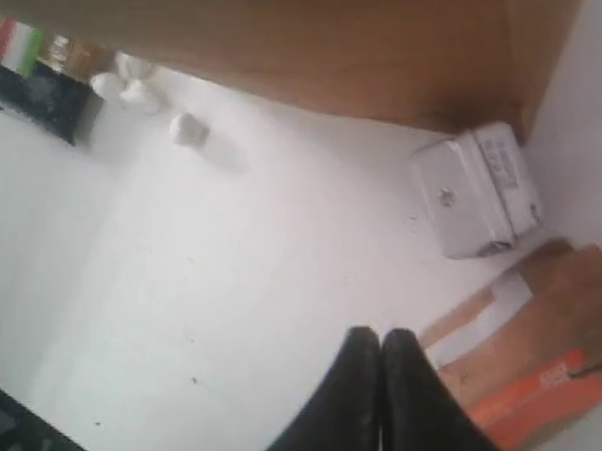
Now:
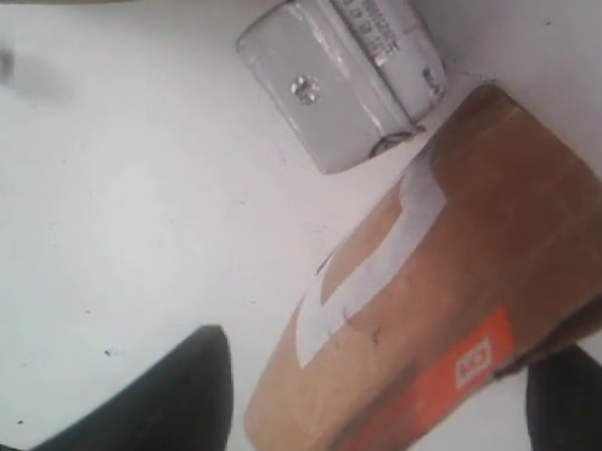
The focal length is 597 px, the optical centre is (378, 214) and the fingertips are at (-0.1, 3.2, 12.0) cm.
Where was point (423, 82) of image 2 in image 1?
[529, 212]
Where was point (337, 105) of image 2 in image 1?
[466, 212]
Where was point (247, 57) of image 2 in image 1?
[413, 166]
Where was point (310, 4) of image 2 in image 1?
[464, 144]
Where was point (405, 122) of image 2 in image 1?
[510, 236]
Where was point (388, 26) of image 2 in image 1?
[513, 170]
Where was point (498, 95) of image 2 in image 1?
[567, 246]
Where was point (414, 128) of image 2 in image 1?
[514, 242]
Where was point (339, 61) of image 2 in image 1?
[475, 184]
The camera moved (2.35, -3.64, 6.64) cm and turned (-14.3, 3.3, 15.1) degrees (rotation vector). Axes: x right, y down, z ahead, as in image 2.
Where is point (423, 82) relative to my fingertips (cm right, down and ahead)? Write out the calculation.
Match in image 1: (529, 212)
Lens distortion: small
Corrected for the turn = (529, 212) rotated by (14.3, -3.3, -15.1) degrees = (473, 26)
Disparity in y = 26 - 82 = -56 px
Pixels from centre = 26 - 214 = -188 px
Depth = (focal length * move down - pixels from centre * move ahead) / disparity = (597 * (-3.64) - (-188) * 6.64) / (-56) = (-2173.08 - (-1248.32)) / (-56) = -924.76 / (-56) = 16.5 cm
Right of the camera = (x - centre x) * depth / focal length = (423 - 378) * 16.5 / 597 = 1.2 cm
Down from the camera = (y - centre y) * depth / focal length = (82 - 214) * 16.5 / 597 = -3.6 cm
From the fingertips = (right, down, depth) - fingertips = (1.2, -3.6, 16.5) - (-0.1, 3.2, 12.0) = (1.3, -6.8, 4.5) cm
If I closed now, would that point be between the fingertips? no
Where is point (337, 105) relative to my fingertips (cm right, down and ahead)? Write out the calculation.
Match in image 1: (466, 212)
Lens distortion: small
Corrected for the turn = (466, 212) rotated by (14.3, -3.3, -15.1) degrees = (410, 43)
Disparity in x = 410 - 337 = 73 px
Pixels from centre = 410 - 378 = 32 px
Depth = (focal length * move right - pixels from centre * move ahead) / disparity = (597 * 2.35 - 32 * 6.64) / 73 = (1402.95 - 212.48) / 73 = 1190.47 / 73 = 16.3 cm
Right of the camera = (x - centre x) * depth / focal length = (337 - 378) * 16.3 / 597 = -1.1 cm
Down from the camera = (y - centre y) * depth / focal length = (105 - 214) * 16.3 / 597 = -3.0 cm
From the fingertips = (right, down, depth) - fingertips = (-1.1, -3.0, 16.3) - (-0.1, 3.2, 12.0) = (-1.0, -6.2, 4.3) cm
If I closed now, would that point be between the fingertips? no
